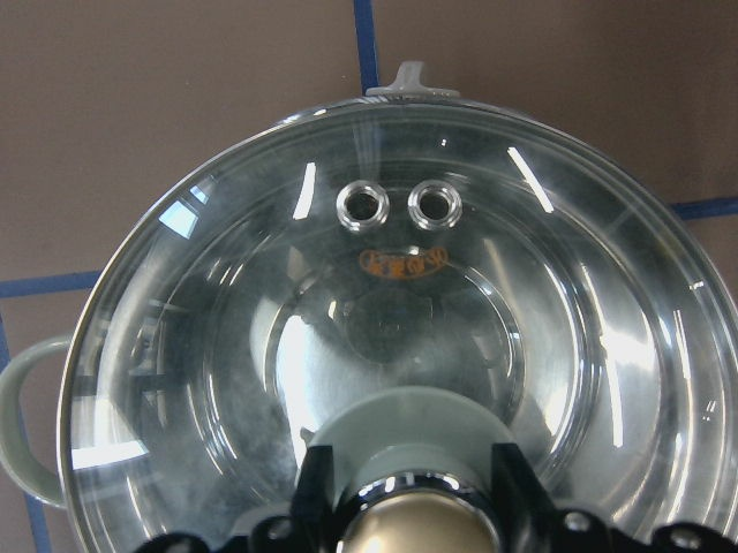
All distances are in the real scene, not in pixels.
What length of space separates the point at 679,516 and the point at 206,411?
185 millimetres

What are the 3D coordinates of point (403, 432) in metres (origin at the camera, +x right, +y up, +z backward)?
(0.007, -0.044, -0.148)

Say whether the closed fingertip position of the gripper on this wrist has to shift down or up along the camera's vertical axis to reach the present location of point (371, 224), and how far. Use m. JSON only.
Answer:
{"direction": "up", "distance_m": 0.079}

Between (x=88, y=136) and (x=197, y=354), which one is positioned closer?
(x=197, y=354)

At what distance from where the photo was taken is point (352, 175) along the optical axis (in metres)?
0.19

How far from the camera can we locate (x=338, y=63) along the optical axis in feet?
0.97

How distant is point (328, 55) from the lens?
295mm

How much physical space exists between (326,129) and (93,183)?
0.641ft

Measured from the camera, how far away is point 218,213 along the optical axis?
18.3 cm

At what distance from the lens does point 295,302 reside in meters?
0.26

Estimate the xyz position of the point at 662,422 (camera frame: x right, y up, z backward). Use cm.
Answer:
(10.7, -5.6, -19.8)

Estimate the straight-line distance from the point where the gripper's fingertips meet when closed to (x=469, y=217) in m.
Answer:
0.10

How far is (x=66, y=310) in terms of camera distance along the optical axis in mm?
317

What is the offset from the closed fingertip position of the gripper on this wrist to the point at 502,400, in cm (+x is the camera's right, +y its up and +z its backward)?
(5.2, -0.4, -10.7)

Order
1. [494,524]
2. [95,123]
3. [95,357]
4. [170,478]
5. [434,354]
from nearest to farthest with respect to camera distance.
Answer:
1. [494,524]
2. [95,357]
3. [170,478]
4. [434,354]
5. [95,123]

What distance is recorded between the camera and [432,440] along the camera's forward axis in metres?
0.15

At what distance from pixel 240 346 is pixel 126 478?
0.220ft

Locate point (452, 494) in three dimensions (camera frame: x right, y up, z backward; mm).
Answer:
(18, -53, -127)

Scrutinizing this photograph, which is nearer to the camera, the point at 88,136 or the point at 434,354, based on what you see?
the point at 434,354

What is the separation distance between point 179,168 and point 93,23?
0.09 metres

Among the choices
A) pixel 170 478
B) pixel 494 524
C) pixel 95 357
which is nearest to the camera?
pixel 494 524

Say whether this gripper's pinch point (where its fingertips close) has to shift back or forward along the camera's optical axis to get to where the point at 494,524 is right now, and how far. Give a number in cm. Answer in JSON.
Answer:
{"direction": "back", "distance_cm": 3.2}

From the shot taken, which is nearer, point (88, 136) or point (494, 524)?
point (494, 524)

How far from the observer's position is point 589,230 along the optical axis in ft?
0.62

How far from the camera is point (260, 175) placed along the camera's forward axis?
0.18m

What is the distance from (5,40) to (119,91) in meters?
0.07
